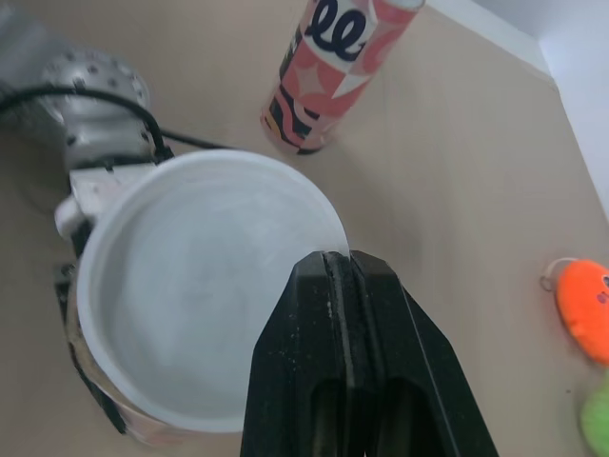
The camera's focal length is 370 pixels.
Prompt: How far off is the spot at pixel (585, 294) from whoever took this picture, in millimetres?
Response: Around 364 millimetres.

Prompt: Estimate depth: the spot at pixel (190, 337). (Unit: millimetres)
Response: Around 96 millimetres.

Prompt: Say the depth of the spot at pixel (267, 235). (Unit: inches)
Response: Around 4.3 inches.

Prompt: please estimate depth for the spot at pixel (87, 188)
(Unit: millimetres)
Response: Around 174 millimetres.

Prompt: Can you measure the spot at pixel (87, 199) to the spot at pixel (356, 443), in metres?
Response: Around 0.163 metres.

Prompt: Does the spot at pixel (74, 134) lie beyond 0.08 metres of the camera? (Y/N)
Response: Y.

